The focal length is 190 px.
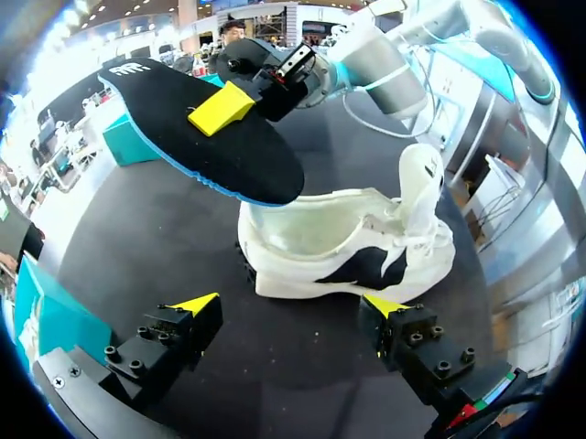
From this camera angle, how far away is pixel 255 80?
0.455 feet

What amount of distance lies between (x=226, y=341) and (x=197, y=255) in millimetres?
129

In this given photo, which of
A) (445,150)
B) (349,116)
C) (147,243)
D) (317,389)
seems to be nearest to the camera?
(317,389)

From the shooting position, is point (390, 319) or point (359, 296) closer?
point (390, 319)

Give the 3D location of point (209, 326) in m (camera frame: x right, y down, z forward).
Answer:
(-0.043, 0.054, 0.085)

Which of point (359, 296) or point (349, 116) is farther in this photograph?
point (349, 116)

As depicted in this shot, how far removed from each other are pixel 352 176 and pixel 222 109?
11.84 inches

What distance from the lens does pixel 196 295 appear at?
221mm

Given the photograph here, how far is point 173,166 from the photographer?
1.252ft

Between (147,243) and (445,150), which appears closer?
(147,243)

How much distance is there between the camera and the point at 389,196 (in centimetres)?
32.8

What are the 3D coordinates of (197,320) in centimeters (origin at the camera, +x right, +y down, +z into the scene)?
(-4.3, 4.5, 7.4)

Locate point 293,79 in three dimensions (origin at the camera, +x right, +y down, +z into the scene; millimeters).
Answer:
(2, -136, 144)

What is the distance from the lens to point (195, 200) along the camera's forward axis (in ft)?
1.044

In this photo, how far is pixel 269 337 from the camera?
19.5cm

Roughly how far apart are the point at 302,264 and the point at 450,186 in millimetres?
2003

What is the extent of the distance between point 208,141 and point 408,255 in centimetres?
20.8

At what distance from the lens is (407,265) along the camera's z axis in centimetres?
18.0

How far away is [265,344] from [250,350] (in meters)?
0.020

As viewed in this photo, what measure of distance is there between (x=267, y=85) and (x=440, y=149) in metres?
2.822

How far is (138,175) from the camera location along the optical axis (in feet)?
1.231

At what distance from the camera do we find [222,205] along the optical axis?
0.311 meters

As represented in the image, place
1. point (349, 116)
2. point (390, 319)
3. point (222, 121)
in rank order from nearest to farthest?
point (390, 319)
point (222, 121)
point (349, 116)
